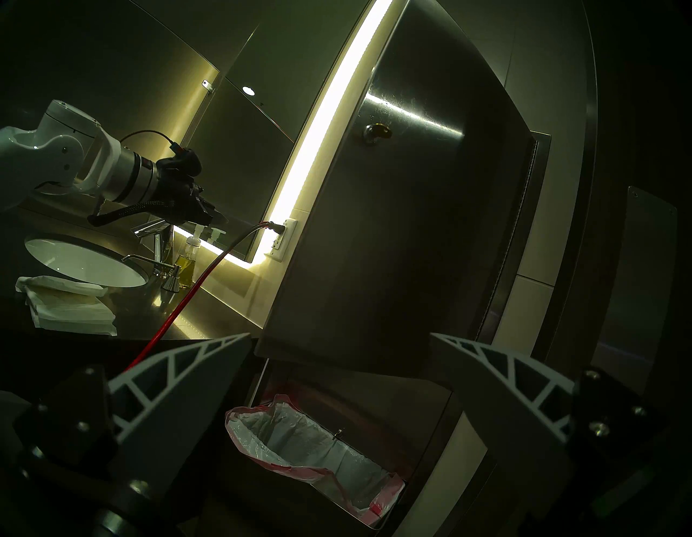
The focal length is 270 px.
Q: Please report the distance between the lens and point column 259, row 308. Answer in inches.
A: approximately 27.9 inches
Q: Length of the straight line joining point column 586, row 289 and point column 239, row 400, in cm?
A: approximately 71.1 centimeters
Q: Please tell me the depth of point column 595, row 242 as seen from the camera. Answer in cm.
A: approximately 22.4 centimeters
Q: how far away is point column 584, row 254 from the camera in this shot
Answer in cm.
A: approximately 22.8 centimeters
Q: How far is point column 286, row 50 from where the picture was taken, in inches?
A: approximately 33.8 inches
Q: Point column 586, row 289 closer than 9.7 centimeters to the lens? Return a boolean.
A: false
